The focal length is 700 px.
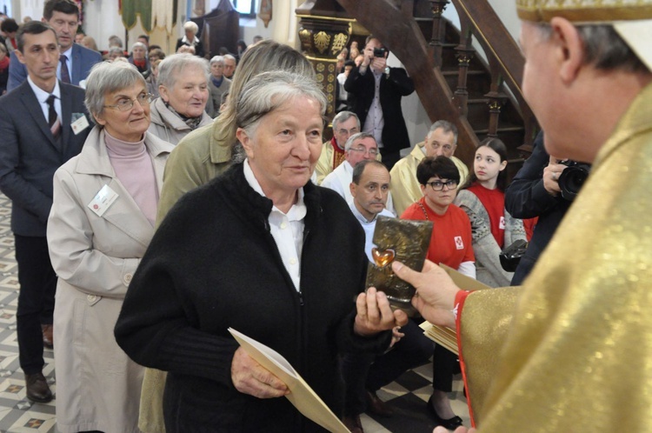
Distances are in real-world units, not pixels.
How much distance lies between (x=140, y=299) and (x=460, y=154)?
16.7 feet

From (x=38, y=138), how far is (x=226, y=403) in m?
2.49

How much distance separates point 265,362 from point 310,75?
3.80 feet

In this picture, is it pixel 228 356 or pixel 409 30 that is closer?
pixel 228 356

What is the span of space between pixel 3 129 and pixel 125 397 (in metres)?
1.67

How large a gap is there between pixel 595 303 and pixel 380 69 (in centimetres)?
648

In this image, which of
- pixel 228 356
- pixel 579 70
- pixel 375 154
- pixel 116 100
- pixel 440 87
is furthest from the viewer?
pixel 440 87

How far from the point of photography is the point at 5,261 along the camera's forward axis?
6352 millimetres

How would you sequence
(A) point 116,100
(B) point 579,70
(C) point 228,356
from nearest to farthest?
(B) point 579,70, (C) point 228,356, (A) point 116,100

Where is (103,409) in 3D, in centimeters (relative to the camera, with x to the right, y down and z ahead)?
(-98, 85, 306)

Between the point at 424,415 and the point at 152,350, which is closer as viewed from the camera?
the point at 152,350

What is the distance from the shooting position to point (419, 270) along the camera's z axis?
160 cm

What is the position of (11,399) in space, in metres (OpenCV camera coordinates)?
(-1.78, 1.04, 3.95)

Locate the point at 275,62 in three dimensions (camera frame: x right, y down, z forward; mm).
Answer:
(-186, -563, 2541)

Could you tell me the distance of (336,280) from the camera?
2037 mm

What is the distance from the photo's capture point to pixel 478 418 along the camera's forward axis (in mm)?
1288

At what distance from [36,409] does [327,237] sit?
2.63 metres

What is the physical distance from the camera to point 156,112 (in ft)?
12.9

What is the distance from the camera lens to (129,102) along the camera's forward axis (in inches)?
122

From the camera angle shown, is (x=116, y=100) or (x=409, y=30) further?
(x=409, y=30)

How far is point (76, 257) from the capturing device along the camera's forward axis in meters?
2.87

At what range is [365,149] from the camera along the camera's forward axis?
191 inches

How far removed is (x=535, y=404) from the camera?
74 centimetres
